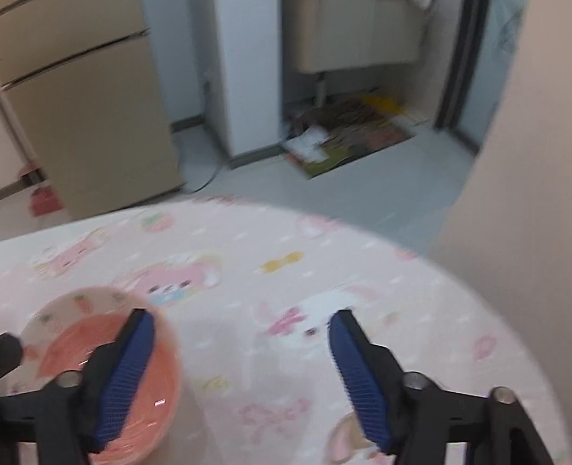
depth reading for the point at (196,55) (cm):
135.2
nearer item, the point at (331,294) vs the point at (146,92):
point at (331,294)
depth reading for the point at (211,61) (cm):
119.4
lens-to-point at (320,320) distance (cm):
24.9
the point at (232,365) distance from lens (cm):
22.2
